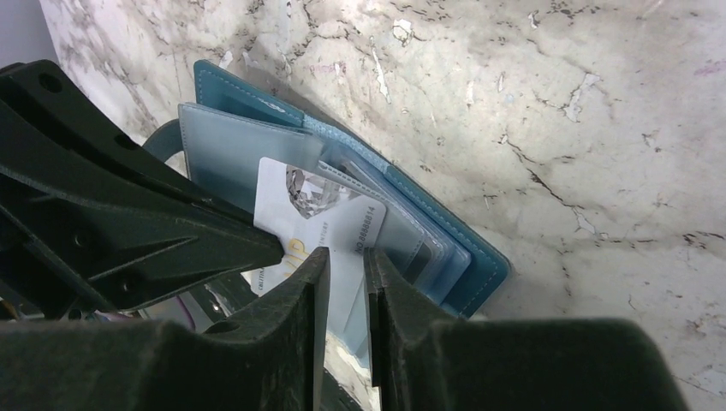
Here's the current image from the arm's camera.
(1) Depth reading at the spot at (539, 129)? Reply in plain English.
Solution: Roughly 10.2 cm.
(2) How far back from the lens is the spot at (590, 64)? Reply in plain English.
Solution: About 8.9 cm.
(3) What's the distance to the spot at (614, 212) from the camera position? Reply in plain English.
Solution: The camera is 9.6 cm from the spot at (614, 212).
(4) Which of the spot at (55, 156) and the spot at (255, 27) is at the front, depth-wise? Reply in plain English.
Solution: Should be the spot at (55, 156).
